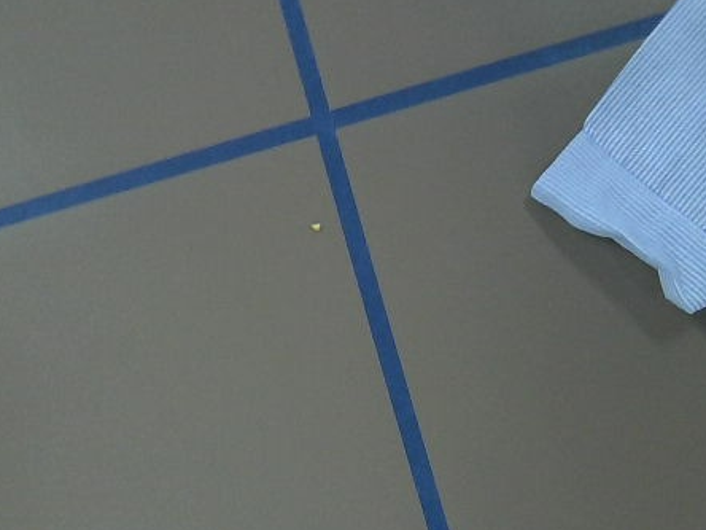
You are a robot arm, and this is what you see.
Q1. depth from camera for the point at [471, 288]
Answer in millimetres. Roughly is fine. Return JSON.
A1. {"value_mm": 372}

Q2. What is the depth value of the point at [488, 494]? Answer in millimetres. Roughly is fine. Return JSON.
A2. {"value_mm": 362}

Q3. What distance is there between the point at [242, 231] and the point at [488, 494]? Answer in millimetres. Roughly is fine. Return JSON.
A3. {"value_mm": 180}

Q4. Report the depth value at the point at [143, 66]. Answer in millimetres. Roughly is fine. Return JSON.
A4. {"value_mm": 387}

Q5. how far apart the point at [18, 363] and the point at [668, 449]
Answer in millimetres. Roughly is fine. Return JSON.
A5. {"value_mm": 330}

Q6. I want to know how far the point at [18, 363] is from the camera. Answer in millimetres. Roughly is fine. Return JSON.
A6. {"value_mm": 375}

